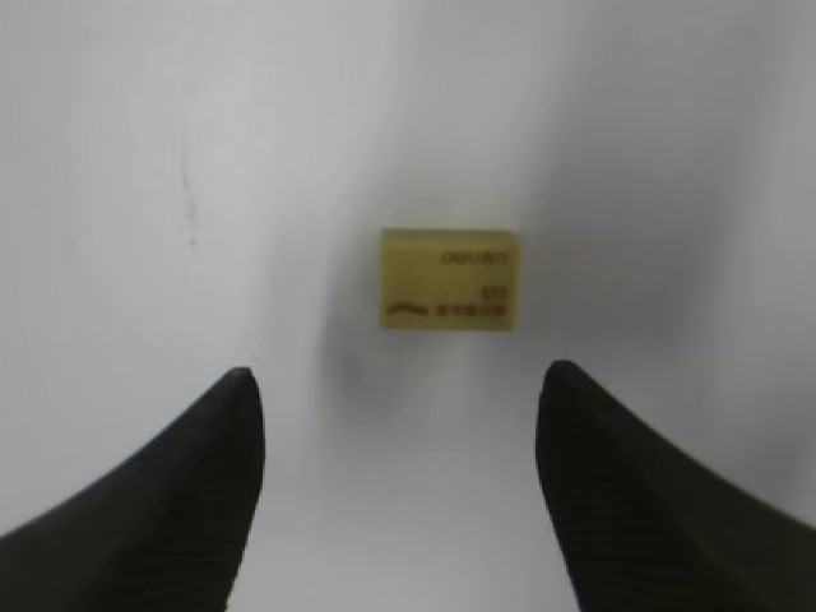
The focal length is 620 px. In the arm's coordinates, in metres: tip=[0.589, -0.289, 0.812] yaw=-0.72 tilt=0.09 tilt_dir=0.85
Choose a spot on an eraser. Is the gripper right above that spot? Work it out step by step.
Eraser: at (449, 279)
Spot straight below the gripper: (402, 342)
Gap right in the image ≈ 0.010 m
Gap up in the image ≈ 0.021 m
Image right, in the arm's axes = (cos(yaw), sin(yaw)) = (cos(-0.72), sin(-0.72)) = (0.752, -0.659)
Image up, in the arm's axes = (-sin(yaw), cos(yaw)) = (0.659, 0.752)
Move = gap right × image right + gap up × image up = 0.010 × (0.752, -0.659) + 0.021 × (0.659, 0.752) = (0.021, 0.009) m
New position = tip + move = (0.589, -0.289) + (0.021, 0.009) = (0.610, -0.280) m
Length of the move = √(0.021² + 0.009²) = 0.023 m
Lined up (within 0.02 m)? 0.023 ≥ 0.02, so no
